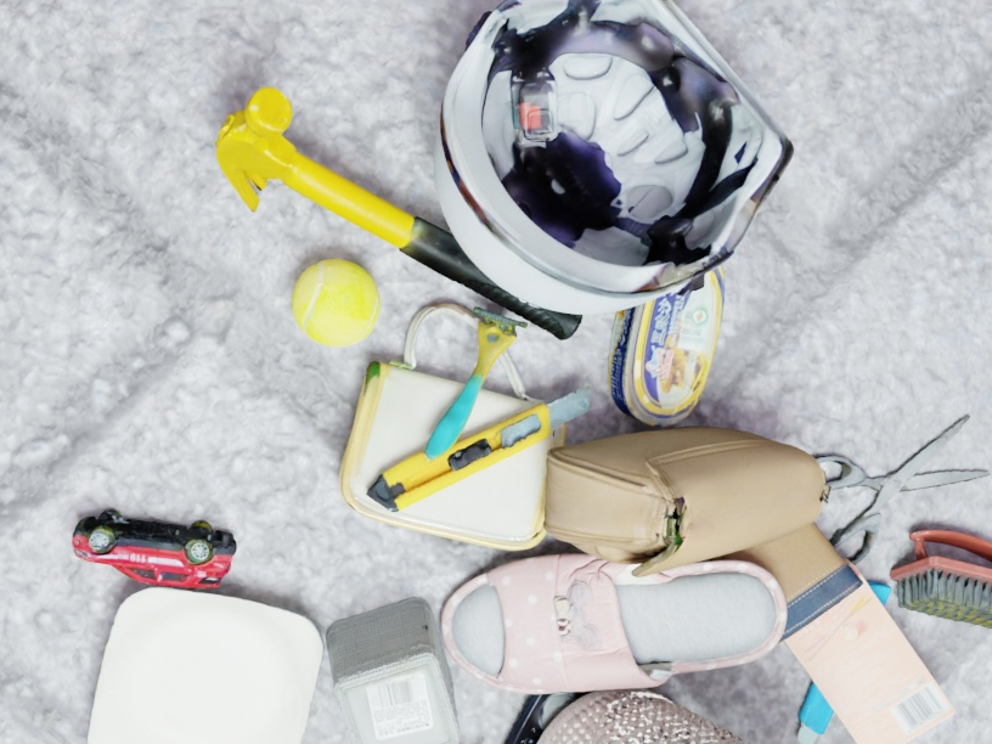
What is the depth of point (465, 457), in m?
0.827
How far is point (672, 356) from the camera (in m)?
0.853
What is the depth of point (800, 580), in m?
0.897
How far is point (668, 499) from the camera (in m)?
0.783
